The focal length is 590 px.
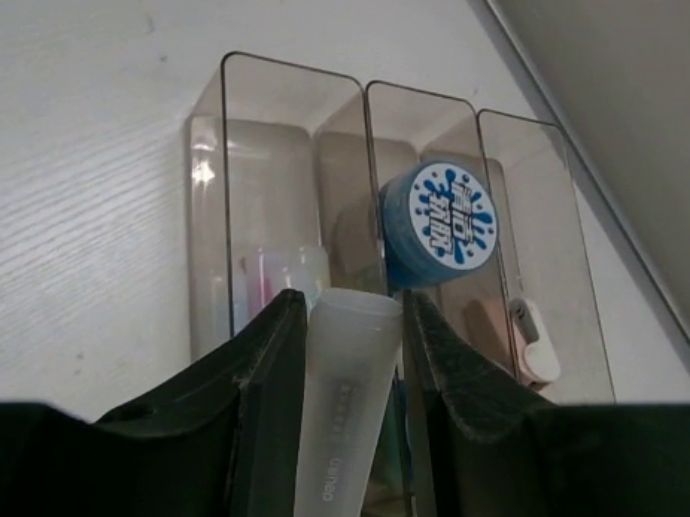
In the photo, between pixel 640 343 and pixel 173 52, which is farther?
pixel 640 343

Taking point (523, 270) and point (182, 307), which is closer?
point (182, 307)

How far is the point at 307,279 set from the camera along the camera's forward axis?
0.312 meters

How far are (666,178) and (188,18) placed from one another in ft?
1.345

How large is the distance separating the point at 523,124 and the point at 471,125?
0.052 metres

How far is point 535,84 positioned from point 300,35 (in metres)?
0.242

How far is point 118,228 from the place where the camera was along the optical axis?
0.291 m

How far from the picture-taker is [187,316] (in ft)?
0.974

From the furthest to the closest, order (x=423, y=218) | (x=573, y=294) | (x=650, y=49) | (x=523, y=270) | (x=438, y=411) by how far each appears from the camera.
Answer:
(x=650, y=49)
(x=523, y=270)
(x=573, y=294)
(x=423, y=218)
(x=438, y=411)

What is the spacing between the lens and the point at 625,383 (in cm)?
45.0

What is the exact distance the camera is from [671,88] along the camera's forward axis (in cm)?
45.4

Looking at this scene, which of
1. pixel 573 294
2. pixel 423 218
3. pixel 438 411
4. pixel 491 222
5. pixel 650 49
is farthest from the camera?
pixel 650 49

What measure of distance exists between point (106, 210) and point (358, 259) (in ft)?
0.419

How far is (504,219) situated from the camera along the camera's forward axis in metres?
0.424

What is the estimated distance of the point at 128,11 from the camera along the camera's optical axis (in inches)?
12.68

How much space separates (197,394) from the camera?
83 millimetres

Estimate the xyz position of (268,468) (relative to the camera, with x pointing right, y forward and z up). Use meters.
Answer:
(-0.012, 0.092, -0.032)

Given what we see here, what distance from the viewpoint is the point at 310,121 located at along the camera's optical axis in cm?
34.4

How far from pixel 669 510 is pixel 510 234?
0.410m

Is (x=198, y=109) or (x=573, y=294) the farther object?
(x=573, y=294)

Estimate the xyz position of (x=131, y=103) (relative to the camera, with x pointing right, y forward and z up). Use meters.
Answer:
(-0.112, 0.310, 0.082)

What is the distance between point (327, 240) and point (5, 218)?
0.520 ft

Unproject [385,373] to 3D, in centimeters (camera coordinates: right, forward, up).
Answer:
(1.0, 15.0, -2.9)
